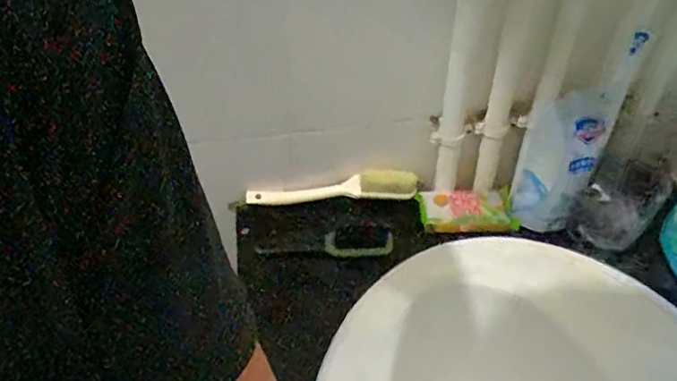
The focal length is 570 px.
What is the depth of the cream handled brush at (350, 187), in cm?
72.7
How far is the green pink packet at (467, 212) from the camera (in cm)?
70.9
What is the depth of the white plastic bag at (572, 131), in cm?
65.8
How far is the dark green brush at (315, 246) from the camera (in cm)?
71.5
